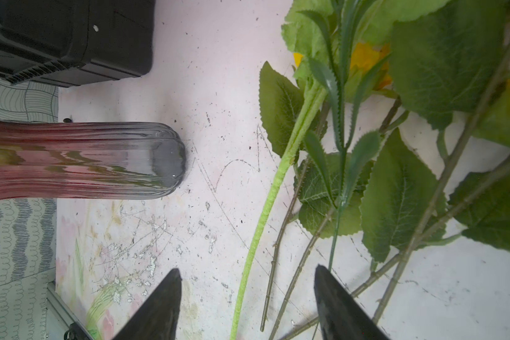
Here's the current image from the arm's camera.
Q1. How far is the black toolbox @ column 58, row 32 from where the fingertips are? Tell me briefly.
A1. The black toolbox lies roughly 32.9 cm from the fingertips.

Q2. tcp to the light green stem @ column 315, row 95 along the approach axis, how far
Answer in a sentence.
A2. The axial distance from the jaws to the light green stem @ column 315, row 95 is 8.3 cm.

Q3. The light green stem @ column 315, row 95 sideways from the fingers: how far? Answer in a sentence.
A3. The side offset from the fingertips to the light green stem @ column 315, row 95 works out to 4.6 cm to the right.

